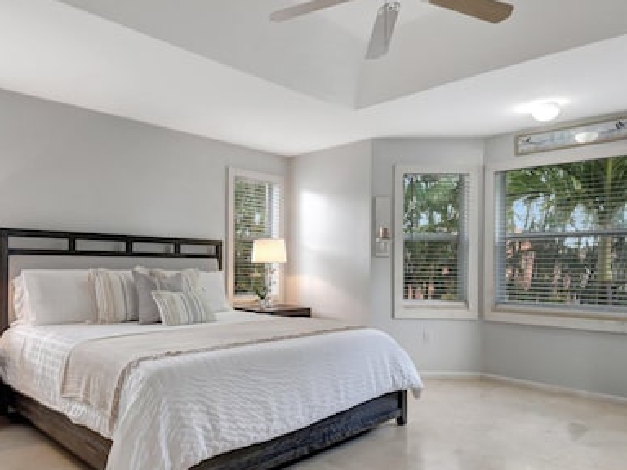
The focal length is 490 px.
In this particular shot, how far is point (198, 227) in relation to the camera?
502 cm

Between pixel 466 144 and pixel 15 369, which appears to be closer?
pixel 15 369

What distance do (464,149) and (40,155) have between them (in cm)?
398

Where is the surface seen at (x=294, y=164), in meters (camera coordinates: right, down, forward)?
(-0.23, -0.84, 5.96)

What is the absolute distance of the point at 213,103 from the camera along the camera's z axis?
4043 millimetres

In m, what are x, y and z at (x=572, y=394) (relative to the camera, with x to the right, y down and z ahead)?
(2.34, 1.45, 4.47)

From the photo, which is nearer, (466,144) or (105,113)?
(105,113)

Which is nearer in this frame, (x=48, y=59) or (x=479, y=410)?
(x=48, y=59)

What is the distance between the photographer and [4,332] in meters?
3.57

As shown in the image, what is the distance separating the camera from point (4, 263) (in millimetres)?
3668

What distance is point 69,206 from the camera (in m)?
4.07

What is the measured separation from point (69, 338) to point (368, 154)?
11.3ft

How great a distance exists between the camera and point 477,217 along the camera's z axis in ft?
16.9

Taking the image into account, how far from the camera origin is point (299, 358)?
9.19ft

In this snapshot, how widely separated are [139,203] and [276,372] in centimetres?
260

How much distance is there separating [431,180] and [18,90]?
12.7 ft

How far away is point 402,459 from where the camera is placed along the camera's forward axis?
2927 millimetres

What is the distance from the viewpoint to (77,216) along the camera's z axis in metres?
4.12

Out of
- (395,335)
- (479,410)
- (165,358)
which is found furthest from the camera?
(395,335)

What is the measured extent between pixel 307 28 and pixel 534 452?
317 centimetres

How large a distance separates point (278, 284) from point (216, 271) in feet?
3.88

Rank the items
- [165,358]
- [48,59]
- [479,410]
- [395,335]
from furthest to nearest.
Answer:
[395,335], [479,410], [48,59], [165,358]

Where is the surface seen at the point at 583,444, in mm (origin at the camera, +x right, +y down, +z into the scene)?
(1764, 1377, 3221)
